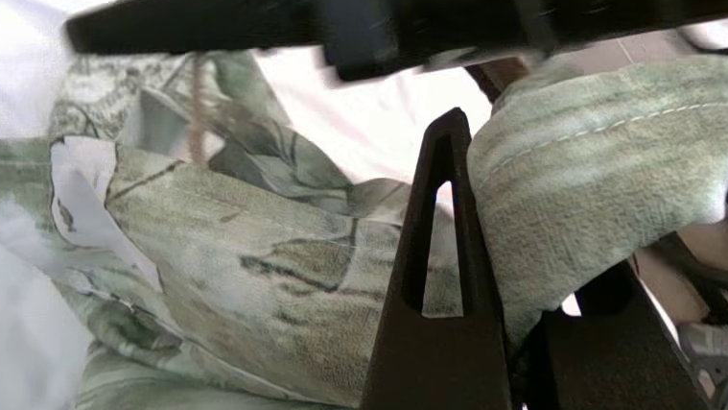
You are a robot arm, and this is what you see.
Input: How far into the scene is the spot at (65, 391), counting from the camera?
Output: 36.6 centimetres
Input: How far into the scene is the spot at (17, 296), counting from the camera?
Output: 37.7 centimetres
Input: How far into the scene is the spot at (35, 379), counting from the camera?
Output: 36.3 centimetres
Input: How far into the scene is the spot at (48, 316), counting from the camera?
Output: 37.8 centimetres
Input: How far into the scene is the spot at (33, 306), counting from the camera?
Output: 37.8 centimetres
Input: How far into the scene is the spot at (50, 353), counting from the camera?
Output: 37.1 centimetres
